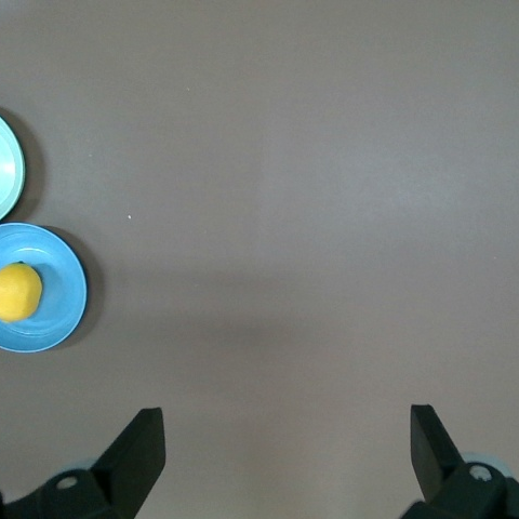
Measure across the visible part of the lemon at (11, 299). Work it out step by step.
Physical size ≈ 8.3 cm
Endpoints: (3, 320), (27, 265)
Size in pixels = √((27 − 3)² + (320 − 265)²) = 60 px
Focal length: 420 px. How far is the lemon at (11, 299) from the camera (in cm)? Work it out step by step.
Distance from the camera = focal length × physical size ÷ size in pixels = 420 × 8.3 ÷ 60 = 58.1 cm
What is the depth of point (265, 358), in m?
0.655
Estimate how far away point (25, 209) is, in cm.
63.3
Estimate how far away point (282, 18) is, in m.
0.599
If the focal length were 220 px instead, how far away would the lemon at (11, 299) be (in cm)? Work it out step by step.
Distance from the camera = focal length × physical size ÷ size in pixels = 220 × 8.3 ÷ 60 = 30.4 cm
